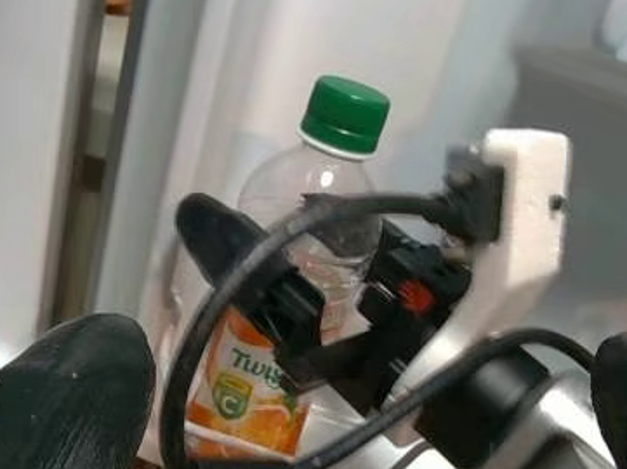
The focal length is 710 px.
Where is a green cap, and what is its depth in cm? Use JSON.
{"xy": [346, 112], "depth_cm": 25.3}
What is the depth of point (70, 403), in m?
0.07
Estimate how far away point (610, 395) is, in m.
0.10
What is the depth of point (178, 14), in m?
0.32
